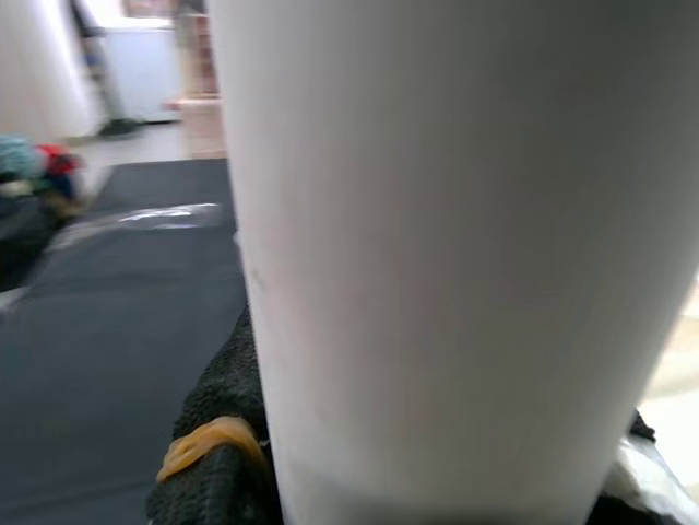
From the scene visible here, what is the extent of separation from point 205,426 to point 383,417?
0.026m

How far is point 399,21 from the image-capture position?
40 millimetres

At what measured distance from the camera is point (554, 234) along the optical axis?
0.149 ft

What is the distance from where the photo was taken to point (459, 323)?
1.97 inches

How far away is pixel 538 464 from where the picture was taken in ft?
0.198

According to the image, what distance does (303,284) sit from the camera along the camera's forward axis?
0.054 meters

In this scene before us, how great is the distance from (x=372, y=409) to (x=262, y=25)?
47 millimetres

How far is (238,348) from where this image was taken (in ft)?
0.239

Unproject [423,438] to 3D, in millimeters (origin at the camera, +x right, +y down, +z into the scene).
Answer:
(10, 24, 59)

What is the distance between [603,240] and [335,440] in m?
0.043

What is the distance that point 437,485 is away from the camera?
0.062 m

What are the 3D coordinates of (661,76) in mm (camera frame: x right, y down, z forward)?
(29, -17, 41)

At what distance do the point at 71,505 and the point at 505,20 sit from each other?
262mm

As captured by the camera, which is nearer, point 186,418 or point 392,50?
point 392,50

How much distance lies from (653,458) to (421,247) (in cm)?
5.2

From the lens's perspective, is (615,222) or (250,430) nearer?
(615,222)

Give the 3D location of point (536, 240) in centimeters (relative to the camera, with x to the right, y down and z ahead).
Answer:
(1.9, -0.2, 4.6)

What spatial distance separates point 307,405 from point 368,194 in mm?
32

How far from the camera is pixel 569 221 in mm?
45

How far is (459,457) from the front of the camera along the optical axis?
2.35 inches
